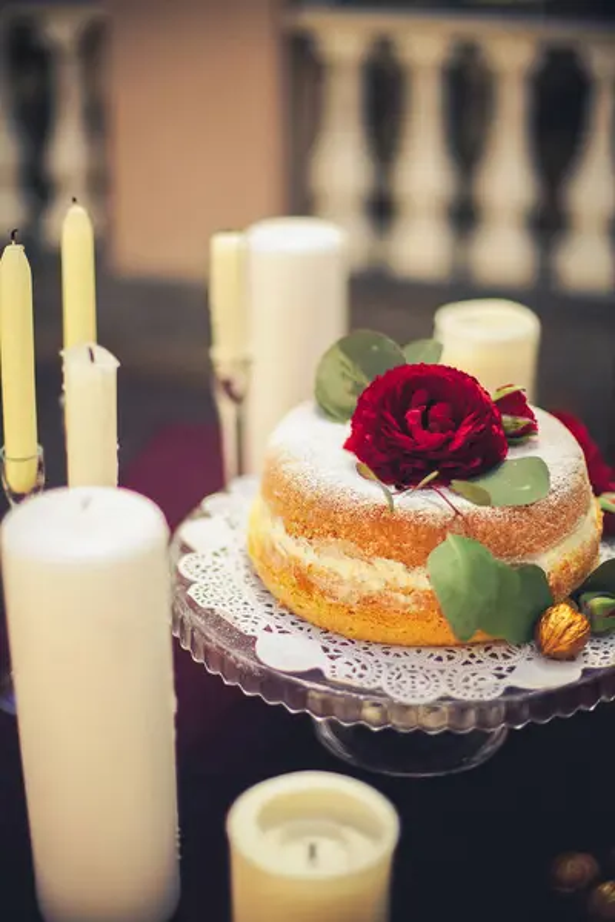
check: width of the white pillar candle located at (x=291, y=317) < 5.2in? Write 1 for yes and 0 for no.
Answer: 1
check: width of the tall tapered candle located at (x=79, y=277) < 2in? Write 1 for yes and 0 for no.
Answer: 1
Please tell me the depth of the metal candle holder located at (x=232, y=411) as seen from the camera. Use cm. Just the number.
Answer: 144.1
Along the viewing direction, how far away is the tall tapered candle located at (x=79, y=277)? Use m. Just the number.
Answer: 1.141
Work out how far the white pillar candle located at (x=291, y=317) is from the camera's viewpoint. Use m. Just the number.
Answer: 1.396
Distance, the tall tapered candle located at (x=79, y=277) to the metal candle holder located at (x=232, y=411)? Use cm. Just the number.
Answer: 31.9
